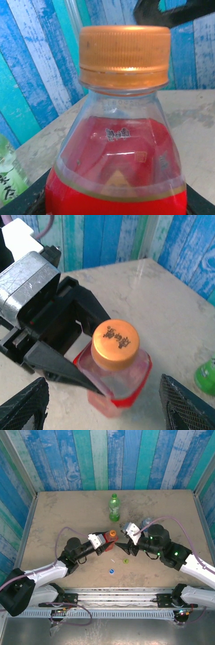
Distance from the claw tips to the orange cap located at (x=115, y=343) is estimated at 0.025 m.
